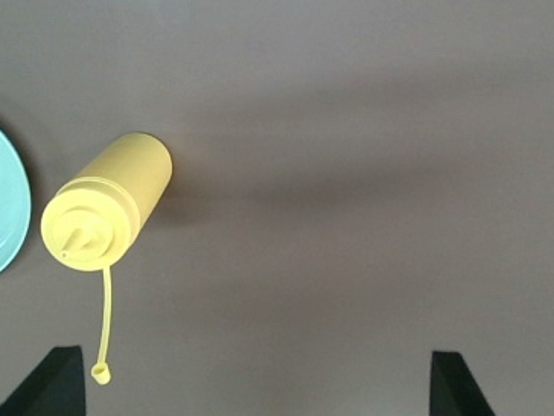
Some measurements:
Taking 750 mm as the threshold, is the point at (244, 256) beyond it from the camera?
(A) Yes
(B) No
(B)
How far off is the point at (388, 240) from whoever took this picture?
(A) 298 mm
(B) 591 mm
(B)
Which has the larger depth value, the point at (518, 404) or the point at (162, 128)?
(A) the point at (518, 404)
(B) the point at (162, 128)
(A)
